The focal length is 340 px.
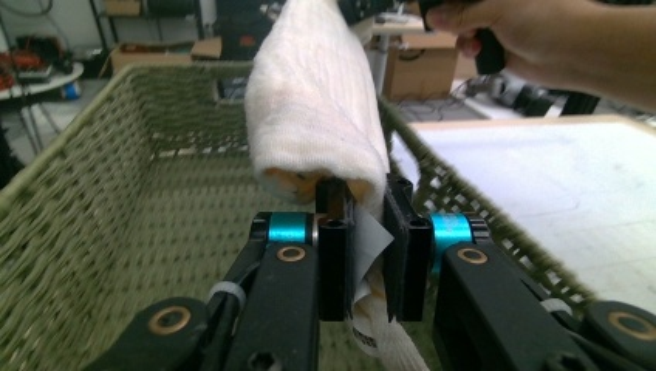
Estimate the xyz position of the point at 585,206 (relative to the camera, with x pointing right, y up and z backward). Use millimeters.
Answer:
(311, -25, -403)

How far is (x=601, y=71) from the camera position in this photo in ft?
0.749

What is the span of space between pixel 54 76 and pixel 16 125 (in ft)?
1.531

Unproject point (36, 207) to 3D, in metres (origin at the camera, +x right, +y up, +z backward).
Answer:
(-0.172, -0.013, -0.196)

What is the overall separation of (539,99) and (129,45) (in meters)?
2.946

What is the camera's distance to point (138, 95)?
37.9cm

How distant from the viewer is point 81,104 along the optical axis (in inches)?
87.27

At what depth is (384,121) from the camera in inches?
12.45

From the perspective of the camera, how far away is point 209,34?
2670mm

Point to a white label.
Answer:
[372,238]

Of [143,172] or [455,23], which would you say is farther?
[143,172]

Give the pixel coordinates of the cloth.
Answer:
[317,99]

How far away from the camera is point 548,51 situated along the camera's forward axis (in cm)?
24.1

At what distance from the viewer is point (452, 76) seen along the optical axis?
2.589 metres

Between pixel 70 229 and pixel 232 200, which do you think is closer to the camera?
pixel 70 229

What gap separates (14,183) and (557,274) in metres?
0.283

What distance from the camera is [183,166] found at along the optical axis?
0.407 m

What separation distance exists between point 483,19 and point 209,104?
0.308m

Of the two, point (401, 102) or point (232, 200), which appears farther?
point (401, 102)
